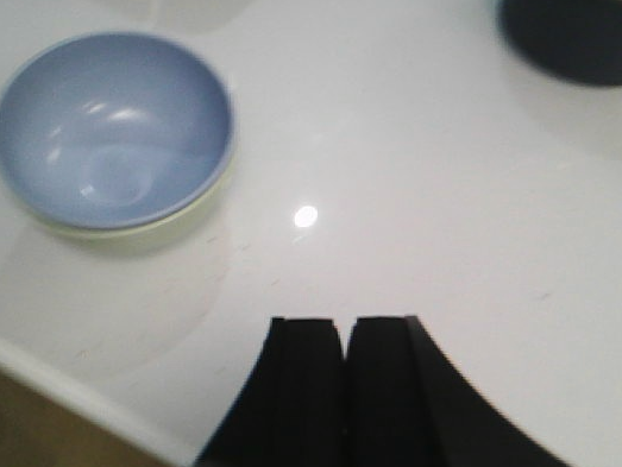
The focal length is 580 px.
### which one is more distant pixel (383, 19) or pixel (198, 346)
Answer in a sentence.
From the camera's viewpoint, the farther of pixel (383, 19) and pixel (198, 346) is pixel (383, 19).

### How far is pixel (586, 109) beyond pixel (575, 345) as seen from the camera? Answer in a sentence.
The depth of pixel (586, 109) exceeds that of pixel (575, 345) by 11.0 cm.

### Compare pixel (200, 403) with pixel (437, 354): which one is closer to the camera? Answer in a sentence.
Of pixel (200, 403) and pixel (437, 354), the one in front from the camera's view is pixel (437, 354).

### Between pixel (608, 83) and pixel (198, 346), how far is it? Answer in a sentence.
The 3D distance between pixel (198, 346) and pixel (608, 83) comes to 39.3 cm.

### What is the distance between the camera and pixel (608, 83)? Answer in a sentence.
The distance between the lens and pixel (608, 83) is 48.2 cm.

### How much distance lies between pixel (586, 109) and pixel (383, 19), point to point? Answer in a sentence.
A straight line from pixel (586, 109) to pixel (383, 19) would be 19.3 cm long.

